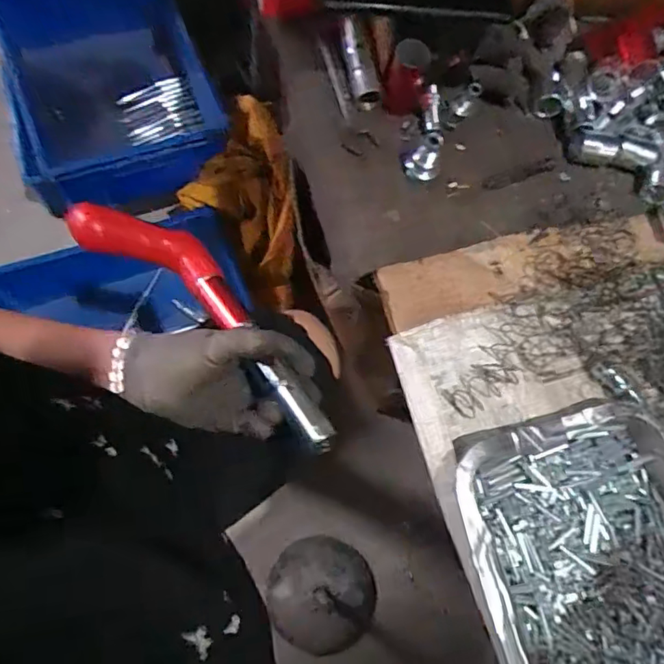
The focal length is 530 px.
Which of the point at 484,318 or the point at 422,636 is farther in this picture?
the point at 422,636

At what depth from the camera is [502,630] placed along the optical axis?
1.151ft

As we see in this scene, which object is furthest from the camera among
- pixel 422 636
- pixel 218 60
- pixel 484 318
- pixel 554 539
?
pixel 218 60

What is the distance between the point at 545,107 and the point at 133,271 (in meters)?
0.748

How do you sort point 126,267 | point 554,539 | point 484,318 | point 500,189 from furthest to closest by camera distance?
point 126,267, point 500,189, point 484,318, point 554,539

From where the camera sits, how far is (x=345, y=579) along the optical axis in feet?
2.971

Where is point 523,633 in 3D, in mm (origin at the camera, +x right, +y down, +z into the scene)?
(130, 205, 361)

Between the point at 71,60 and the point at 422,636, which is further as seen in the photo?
the point at 71,60

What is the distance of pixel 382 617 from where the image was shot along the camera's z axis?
87.7cm

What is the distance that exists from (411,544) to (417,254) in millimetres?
638

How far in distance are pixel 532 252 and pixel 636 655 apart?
0.318 m

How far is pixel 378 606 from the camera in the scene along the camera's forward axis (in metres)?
0.885

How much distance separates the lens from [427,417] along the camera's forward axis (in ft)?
1.349

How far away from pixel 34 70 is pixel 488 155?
0.996 m

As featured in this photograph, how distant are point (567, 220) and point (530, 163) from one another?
65 millimetres

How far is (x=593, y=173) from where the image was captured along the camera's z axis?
0.506 m

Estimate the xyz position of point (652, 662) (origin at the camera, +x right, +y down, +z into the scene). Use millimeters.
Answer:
(221, 228, 365)

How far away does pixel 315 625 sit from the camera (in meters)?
0.865

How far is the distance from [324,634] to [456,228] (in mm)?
709

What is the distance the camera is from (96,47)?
40.73 inches

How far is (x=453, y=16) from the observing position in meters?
0.431

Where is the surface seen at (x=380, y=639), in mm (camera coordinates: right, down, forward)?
(79, 500, 863)

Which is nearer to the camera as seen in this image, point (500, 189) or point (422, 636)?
point (500, 189)
